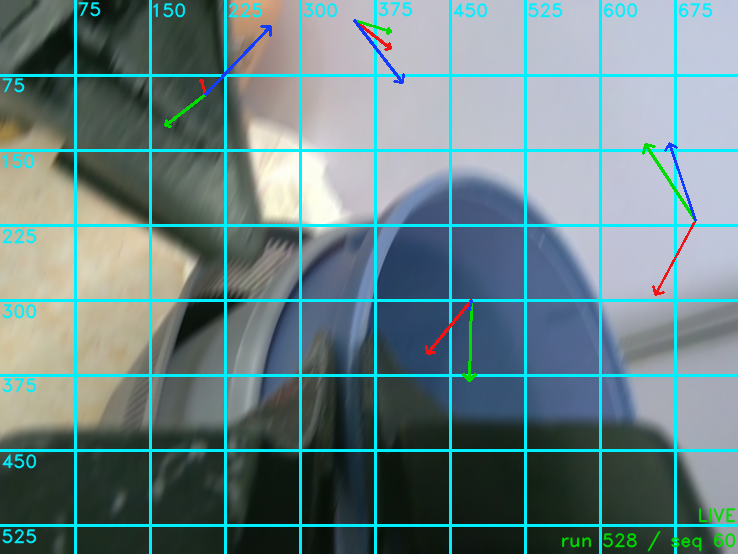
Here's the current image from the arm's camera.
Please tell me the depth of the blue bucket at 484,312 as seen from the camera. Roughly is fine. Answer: 28 cm
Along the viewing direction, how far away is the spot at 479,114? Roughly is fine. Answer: 61 cm
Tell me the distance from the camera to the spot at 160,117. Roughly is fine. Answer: 13 cm
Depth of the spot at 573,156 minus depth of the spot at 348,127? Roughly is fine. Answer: -13 cm
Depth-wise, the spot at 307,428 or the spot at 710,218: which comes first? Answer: The spot at 307,428
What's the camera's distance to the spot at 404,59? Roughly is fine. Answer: 62 cm
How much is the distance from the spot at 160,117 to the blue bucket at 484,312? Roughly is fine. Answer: 21 cm
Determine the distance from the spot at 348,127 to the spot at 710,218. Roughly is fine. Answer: 51 cm
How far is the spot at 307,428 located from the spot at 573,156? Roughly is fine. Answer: 61 cm
